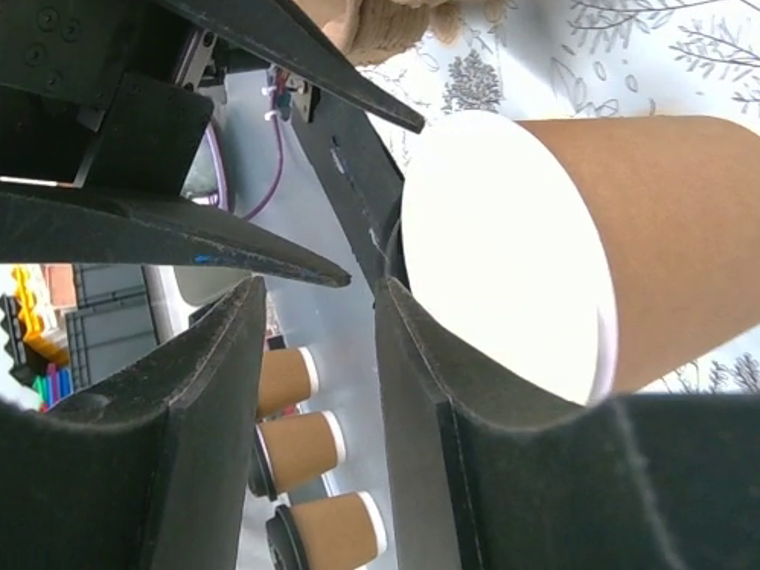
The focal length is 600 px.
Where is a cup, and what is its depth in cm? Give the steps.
Position in the image: (288, 372)
Opposite edges: (287, 348), (287, 406)
Apparent size = 406 - 348 = 58 px
Actual size ~ 6.9 cm
Distance from the camera = focal length * actual size / apparent size = 600 * 6.9 / 58 = 71.4 cm
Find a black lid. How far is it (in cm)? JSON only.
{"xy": [288, 544], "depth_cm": 56.1}
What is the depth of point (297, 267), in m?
0.19
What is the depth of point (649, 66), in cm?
20.4
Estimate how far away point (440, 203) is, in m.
0.18
